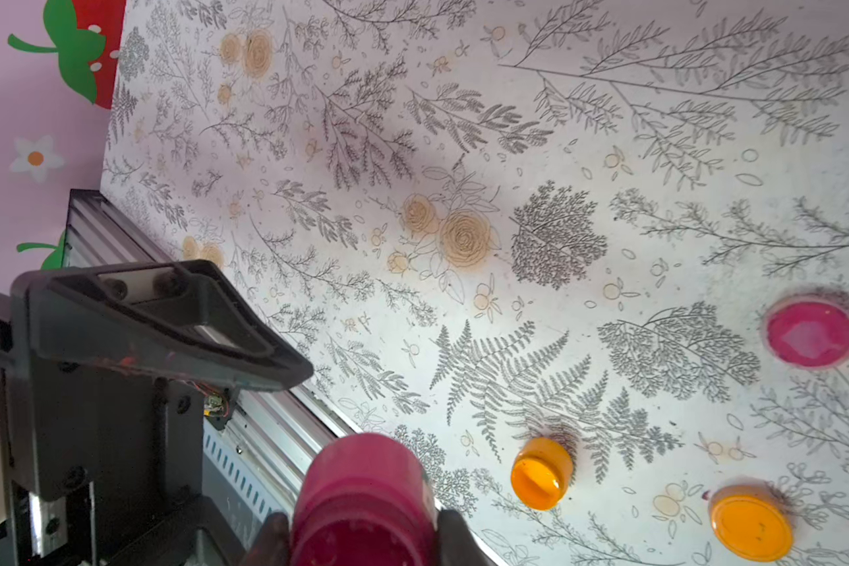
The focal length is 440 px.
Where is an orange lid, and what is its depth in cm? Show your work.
Pixel: (747, 519)
Opposite edges: (731, 550), (770, 500)
Size in the image = √((770 - 731)² + (550 - 500)²) = 63 px
Physical size ≈ 3.3 cm
Depth = focal length × physical size / size in the image = 440 × 3.3 / 63 = 23.0 cm
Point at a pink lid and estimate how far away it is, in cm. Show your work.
Pixel: (809, 326)
Opposite edges: (811, 299), (811, 368)
Size in the image = 368 - 299 = 69 px
Physical size ≈ 3.1 cm
Depth = focal length × physical size / size in the image = 440 × 3.1 / 69 = 19.8 cm
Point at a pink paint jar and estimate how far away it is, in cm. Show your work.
Pixel: (361, 561)
Opposite edges: (291, 554), (433, 565)
Size in the image = √((433 - 291)² + (565 - 554)²) = 142 px
Physical size ≈ 2.6 cm
Depth = focal length × physical size / size in the image = 440 × 2.6 / 142 = 8.1 cm
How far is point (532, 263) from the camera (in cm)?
29.4
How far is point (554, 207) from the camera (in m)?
0.283
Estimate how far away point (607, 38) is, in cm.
25.8
